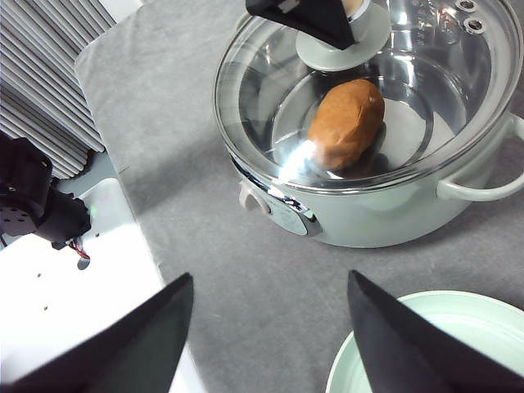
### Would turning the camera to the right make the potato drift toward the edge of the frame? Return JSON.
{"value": "no"}

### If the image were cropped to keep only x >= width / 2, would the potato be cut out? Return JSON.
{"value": "no"}

